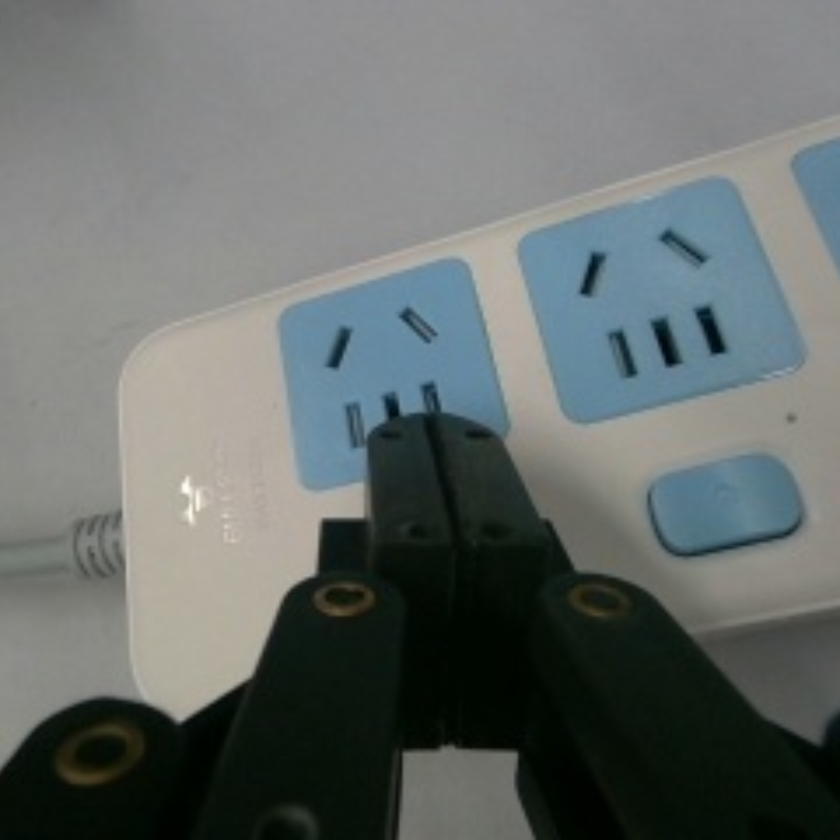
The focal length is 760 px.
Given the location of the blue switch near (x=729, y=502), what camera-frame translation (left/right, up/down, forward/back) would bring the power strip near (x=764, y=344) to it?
Left: 0.8 cm / down: 2.2 cm / back: 0.6 cm.
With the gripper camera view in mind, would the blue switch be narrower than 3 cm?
Yes.
